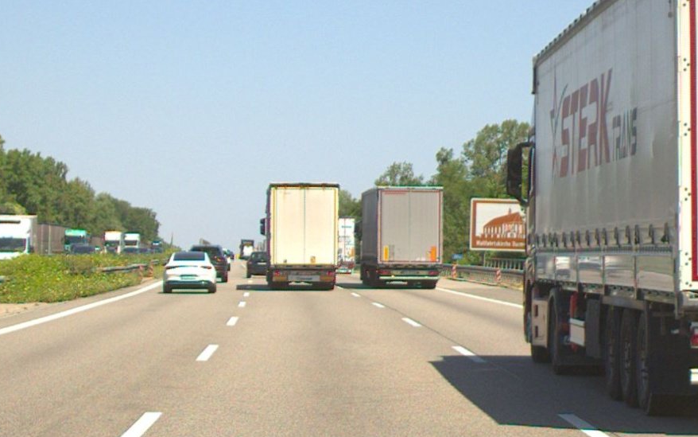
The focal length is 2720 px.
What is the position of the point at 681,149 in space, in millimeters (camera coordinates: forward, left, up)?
(23387, -2857, 589)

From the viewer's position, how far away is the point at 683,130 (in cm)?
2323

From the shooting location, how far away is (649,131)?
25.6 metres

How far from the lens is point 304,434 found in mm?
22058

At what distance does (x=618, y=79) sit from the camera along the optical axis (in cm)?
2853

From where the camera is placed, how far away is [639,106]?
26.5 m

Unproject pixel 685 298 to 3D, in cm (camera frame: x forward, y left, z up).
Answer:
(2347, -291, -69)

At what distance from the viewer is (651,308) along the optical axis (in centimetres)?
2606

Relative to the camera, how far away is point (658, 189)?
81.7ft

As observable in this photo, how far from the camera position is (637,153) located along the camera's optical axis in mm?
26686

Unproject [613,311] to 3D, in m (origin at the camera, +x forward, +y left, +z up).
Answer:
(30.39, -2.96, -1.03)

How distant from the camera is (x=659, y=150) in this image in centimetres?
2494

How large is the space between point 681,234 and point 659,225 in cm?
158
